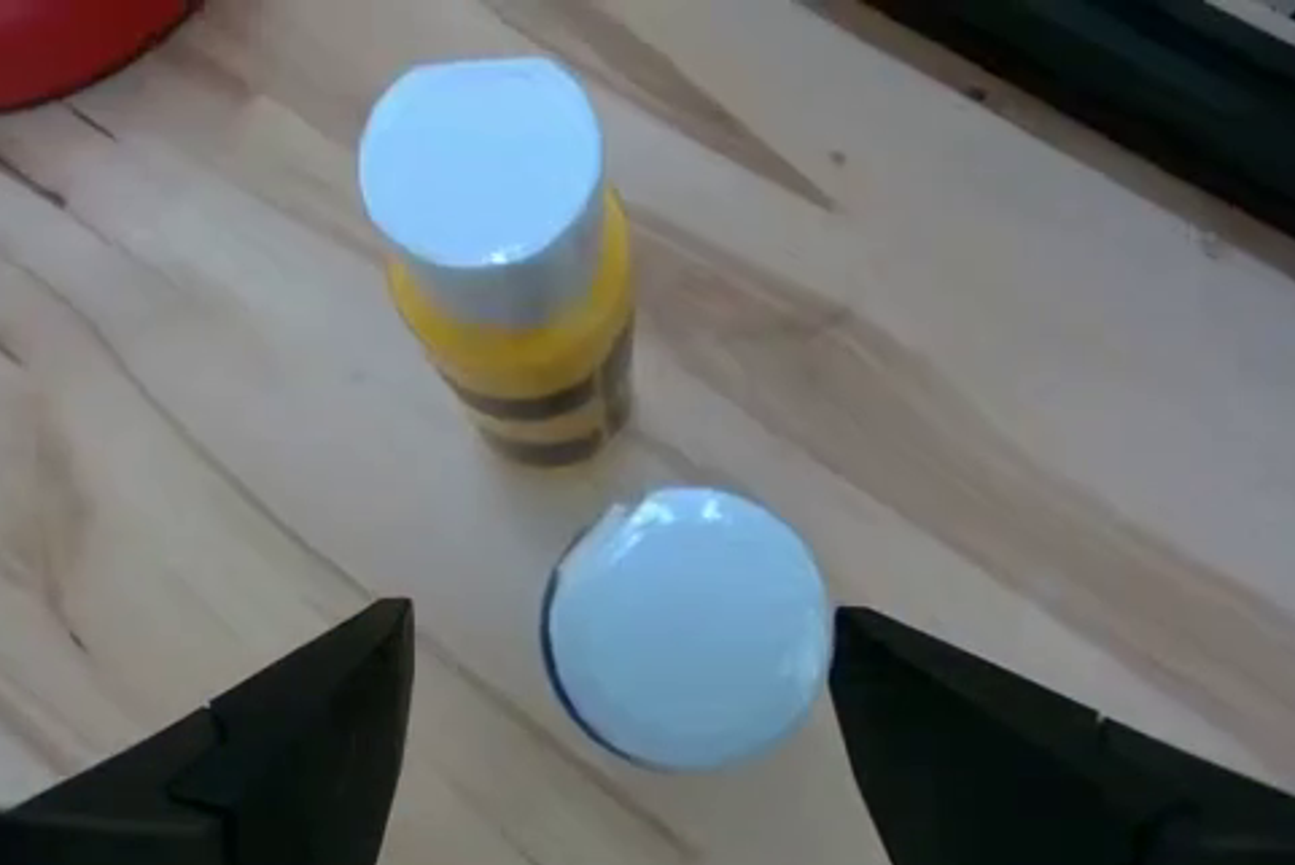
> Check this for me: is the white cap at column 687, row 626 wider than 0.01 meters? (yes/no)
yes
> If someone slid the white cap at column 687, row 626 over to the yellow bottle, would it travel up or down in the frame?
up
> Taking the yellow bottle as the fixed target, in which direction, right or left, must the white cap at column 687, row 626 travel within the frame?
left
